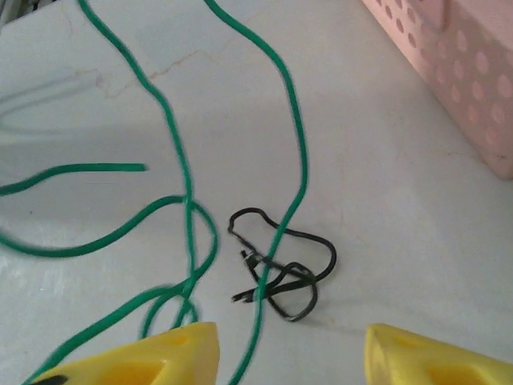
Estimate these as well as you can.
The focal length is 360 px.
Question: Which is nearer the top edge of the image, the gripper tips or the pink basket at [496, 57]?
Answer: The pink basket at [496, 57]

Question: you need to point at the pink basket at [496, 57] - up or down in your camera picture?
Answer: Up

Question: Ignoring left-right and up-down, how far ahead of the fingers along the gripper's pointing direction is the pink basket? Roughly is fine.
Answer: 7 centimeters

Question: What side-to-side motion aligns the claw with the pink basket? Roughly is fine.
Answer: Right 7 centimeters

